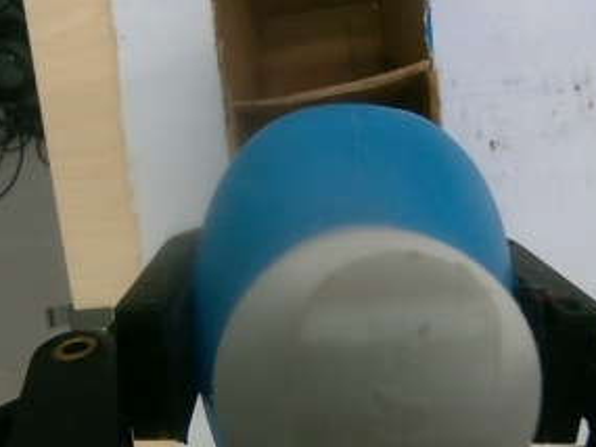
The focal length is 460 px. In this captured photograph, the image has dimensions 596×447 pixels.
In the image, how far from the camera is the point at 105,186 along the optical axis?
1.376 ft

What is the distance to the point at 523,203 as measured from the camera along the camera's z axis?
364 mm

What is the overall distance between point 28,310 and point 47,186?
0.342 metres

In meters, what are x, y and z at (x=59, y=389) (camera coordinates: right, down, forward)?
(-0.032, 0.023, 0.061)

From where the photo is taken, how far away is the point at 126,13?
15.34 inches

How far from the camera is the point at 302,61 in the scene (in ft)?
1.208

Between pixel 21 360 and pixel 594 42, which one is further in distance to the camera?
pixel 21 360

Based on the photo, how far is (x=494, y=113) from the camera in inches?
14.19

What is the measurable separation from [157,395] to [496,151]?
35.1cm

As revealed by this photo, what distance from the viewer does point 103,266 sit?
0.429m

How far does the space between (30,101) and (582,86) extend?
1.139 meters

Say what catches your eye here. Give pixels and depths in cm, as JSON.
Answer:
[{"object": "white cap", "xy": [373, 360], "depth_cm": 5.5}, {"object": "box", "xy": [318, 42], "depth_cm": 36.6}]

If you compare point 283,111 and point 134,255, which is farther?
point 134,255

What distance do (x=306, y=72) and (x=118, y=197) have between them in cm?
20.5

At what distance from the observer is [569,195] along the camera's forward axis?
1.182 ft

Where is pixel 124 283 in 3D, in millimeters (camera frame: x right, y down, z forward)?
(-165, 57, 428)

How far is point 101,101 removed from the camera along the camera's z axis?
410 millimetres

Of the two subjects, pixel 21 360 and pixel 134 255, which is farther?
pixel 21 360
